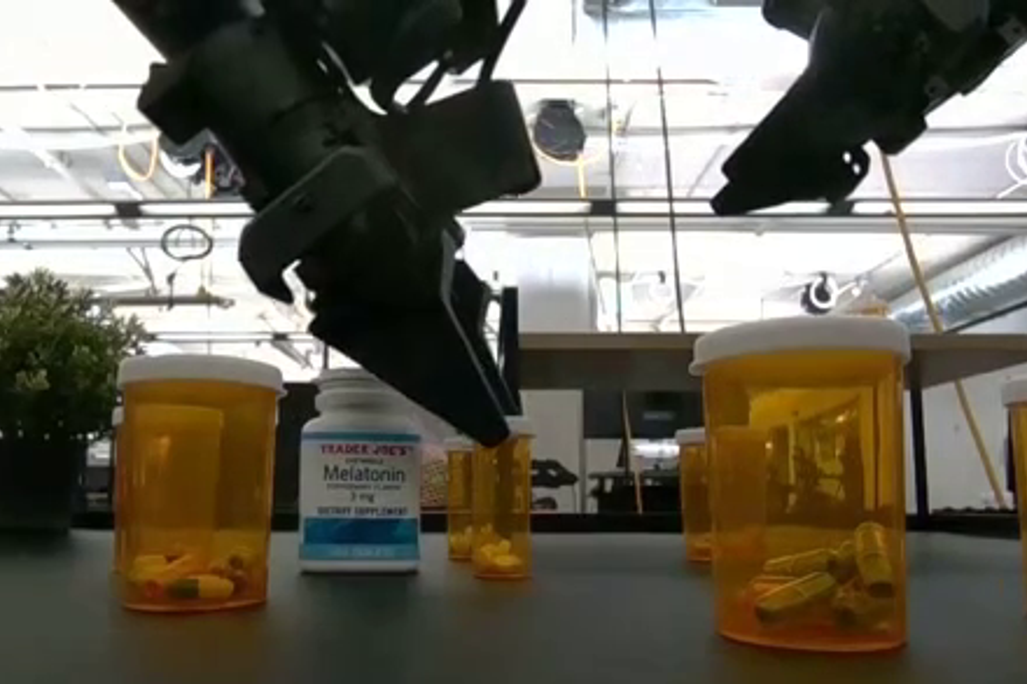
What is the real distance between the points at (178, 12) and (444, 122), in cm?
13.0
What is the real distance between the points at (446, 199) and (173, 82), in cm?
12.5
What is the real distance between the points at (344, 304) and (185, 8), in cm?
16.6
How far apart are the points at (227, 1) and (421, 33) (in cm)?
9.0
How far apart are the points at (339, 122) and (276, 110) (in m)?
0.026
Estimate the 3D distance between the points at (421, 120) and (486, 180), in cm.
3.7
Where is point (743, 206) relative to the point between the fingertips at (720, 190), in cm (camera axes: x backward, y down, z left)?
-1.9, 0.3, -1.9
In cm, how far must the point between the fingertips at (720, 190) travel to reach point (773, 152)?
3.9
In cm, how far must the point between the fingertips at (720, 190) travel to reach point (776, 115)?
4.7
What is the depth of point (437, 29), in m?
0.321
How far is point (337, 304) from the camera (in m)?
0.261
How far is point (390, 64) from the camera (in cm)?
32.2
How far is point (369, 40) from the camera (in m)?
0.312
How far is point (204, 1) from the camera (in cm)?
32.3
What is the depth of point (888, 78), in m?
0.333
